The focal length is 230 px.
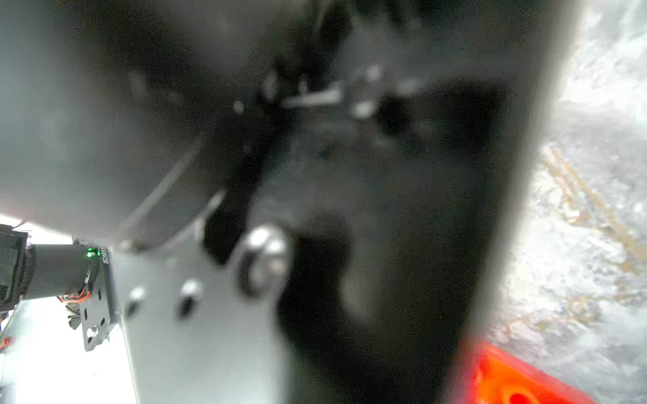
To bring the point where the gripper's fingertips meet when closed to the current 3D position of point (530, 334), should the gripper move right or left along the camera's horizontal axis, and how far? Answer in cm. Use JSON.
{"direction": "right", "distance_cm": 10.2}

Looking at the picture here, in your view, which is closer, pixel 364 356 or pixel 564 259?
pixel 364 356

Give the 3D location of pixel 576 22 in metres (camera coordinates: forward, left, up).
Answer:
(0.115, -0.134, 0.083)

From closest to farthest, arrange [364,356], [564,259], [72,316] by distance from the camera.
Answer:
[364,356] < [564,259] < [72,316]

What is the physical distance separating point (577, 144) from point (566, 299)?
6.9 cm

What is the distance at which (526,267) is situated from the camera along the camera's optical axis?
11.1 cm

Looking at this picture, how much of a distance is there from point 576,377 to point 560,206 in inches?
2.74

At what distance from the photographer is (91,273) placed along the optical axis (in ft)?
0.972

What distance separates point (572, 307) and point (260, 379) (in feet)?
0.450

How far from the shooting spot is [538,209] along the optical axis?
112mm

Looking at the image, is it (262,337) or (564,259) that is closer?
(262,337)

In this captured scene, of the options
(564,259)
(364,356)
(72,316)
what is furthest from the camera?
(72,316)

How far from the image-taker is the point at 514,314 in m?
0.110

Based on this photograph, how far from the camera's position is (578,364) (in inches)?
3.89

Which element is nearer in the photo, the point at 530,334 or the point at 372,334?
the point at 372,334

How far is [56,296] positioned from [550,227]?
1.585 ft

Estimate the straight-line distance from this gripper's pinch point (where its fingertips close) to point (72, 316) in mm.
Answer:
375

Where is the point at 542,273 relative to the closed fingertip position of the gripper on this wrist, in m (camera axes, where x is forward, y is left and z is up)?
(0.013, -0.109, 0.017)

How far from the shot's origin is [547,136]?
0.377 feet

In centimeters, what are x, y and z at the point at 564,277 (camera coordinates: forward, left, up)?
(10.4, -11.6, -3.5)

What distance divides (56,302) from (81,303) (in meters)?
0.033

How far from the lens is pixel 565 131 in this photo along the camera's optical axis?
11.2 cm

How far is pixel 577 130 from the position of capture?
0.361 feet

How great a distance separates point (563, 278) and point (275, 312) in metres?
0.135

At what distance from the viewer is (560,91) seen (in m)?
0.115

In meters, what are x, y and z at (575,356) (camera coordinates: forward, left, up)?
(0.100, -0.115, -0.065)

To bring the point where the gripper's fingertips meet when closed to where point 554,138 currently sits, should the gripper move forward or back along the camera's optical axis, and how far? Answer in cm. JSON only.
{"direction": "forward", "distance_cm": 1.8}
